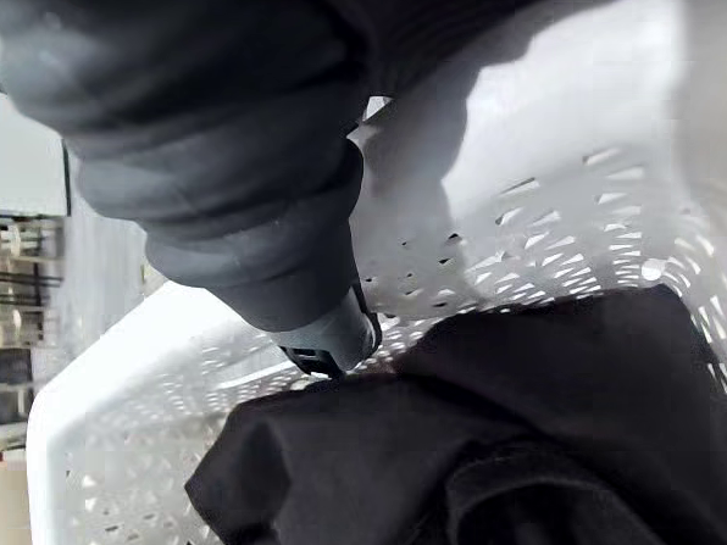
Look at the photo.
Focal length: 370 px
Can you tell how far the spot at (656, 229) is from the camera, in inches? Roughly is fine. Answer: 4 in
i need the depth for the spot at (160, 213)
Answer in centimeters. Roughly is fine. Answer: 5 cm
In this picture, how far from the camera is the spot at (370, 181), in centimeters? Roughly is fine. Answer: 8 cm
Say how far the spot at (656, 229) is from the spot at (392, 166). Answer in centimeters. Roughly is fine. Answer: 8 cm
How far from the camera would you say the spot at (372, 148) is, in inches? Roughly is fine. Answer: 3 in
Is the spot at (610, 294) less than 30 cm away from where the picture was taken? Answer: Yes
